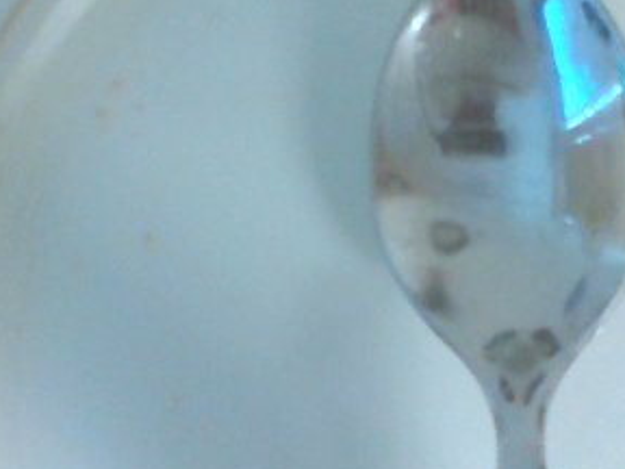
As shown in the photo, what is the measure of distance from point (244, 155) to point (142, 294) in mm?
23

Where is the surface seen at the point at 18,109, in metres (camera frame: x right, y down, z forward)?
(-0.039, -0.016, 0.171)

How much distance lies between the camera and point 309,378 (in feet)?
0.564

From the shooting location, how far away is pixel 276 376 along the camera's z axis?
0.563 ft

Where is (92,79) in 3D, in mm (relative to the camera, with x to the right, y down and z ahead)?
(-29, -21, 173)

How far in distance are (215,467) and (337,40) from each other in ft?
0.191

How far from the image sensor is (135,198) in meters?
0.172

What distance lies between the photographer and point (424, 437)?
172mm

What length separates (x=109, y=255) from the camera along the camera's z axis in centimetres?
17.2

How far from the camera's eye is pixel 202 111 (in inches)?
6.80

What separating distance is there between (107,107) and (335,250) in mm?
36

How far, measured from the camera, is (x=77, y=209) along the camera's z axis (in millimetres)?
172

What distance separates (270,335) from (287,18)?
4.2 cm

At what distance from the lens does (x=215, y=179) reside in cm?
17.2

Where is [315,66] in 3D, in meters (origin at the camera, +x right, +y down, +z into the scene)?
(0.000, -0.022, 0.173)

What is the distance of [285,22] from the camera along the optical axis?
17.3 centimetres

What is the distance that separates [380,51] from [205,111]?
2.5cm

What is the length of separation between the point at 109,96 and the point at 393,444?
2.32 inches
